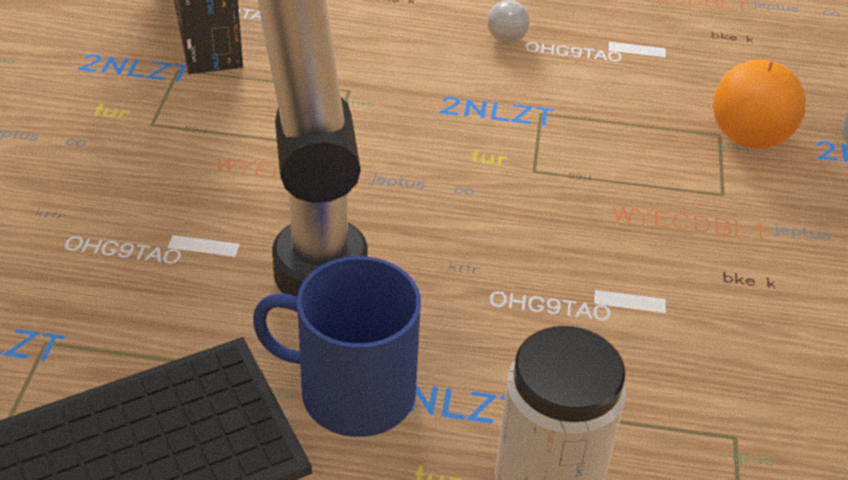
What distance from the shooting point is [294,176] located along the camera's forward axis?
0.862 metres

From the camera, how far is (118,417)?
0.852 meters

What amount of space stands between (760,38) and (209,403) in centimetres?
70.7

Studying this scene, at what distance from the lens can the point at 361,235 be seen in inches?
38.12

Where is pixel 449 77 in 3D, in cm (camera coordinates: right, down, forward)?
(2.5, -15.8, 117.9)

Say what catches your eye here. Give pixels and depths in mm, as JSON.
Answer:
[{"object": "jar", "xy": [561, 407], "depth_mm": 736}, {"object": "mug", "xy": [350, 372], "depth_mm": 818}]

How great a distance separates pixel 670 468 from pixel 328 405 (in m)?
0.246

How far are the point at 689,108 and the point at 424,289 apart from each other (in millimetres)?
354

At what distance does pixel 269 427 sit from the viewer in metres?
0.851

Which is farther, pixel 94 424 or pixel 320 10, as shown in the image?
pixel 94 424

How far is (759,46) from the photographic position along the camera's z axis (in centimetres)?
123.7

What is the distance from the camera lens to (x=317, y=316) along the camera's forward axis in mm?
877

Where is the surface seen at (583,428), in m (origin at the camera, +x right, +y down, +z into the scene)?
(0.098, 0.116, 0.746)

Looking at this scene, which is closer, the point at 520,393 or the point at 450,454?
the point at 520,393

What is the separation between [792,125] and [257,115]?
0.485 meters

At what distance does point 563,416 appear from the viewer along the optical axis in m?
0.740

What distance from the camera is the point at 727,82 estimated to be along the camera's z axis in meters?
1.090

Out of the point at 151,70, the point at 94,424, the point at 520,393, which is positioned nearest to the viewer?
the point at 520,393
